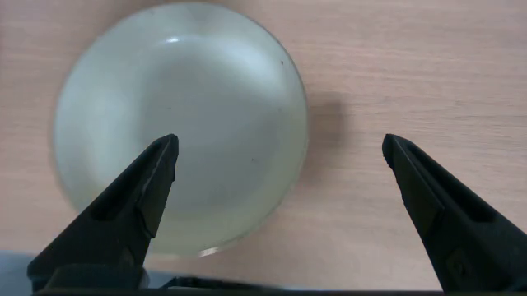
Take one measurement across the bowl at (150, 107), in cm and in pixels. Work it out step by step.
Actual size ≈ 15.7 cm
Opposite edges: (76, 65), (290, 186)
Size in the image = sqrt((290 - 76)^2 + (186 - 65)^2) = 246 px
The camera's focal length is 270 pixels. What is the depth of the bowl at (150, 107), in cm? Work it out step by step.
Distance from the camera = focal length * actual size / size in the image = 270 * 15.7 / 246 = 17.2 cm
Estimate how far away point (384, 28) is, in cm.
19.2
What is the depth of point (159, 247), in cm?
14.9
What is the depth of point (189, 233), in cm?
15.7
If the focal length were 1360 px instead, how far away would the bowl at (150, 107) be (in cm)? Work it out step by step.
Distance from the camera = focal length * actual size / size in the image = 1360 * 15.7 / 246 = 86.8 cm
